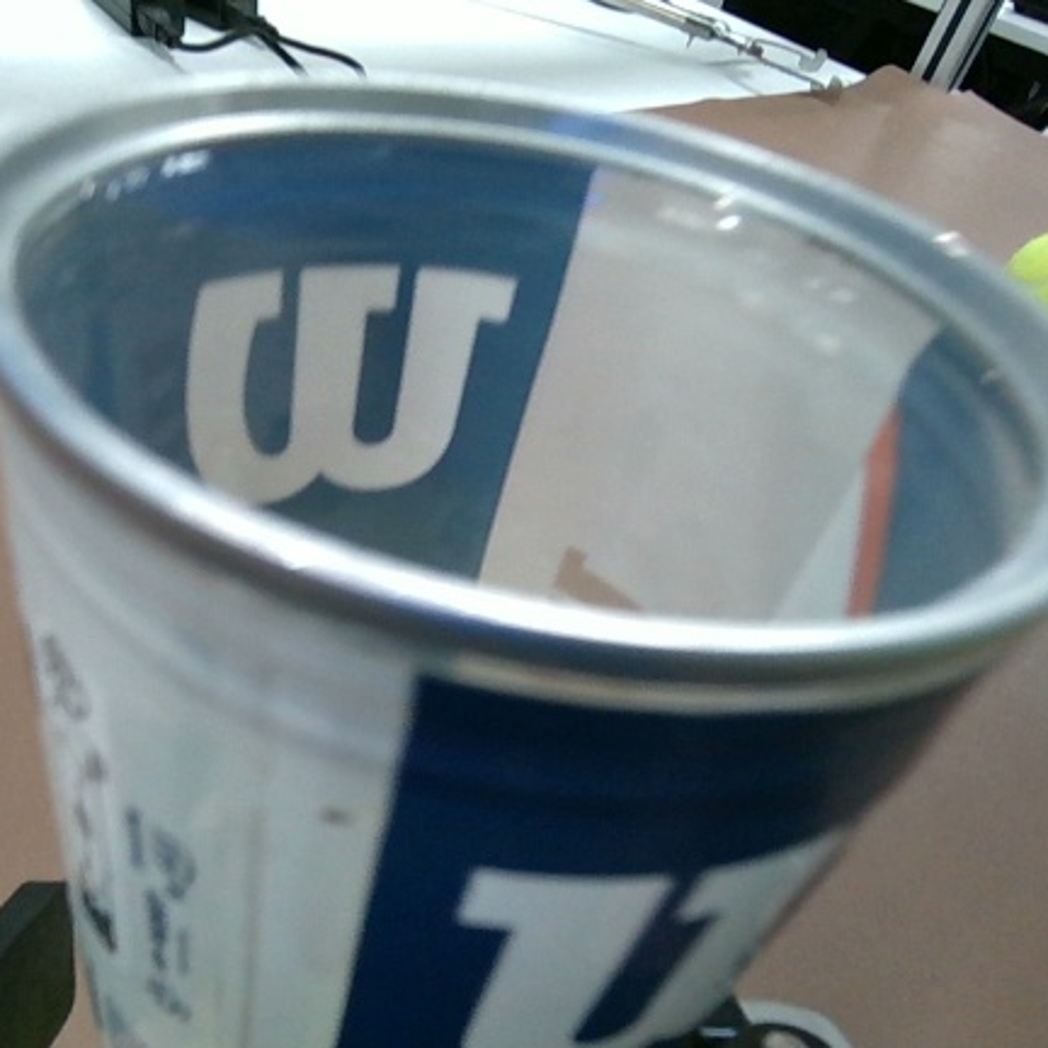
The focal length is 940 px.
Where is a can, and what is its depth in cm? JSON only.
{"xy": [551, 799], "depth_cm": 7.2}
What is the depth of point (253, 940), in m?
0.088
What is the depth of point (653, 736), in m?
0.070
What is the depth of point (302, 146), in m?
0.119
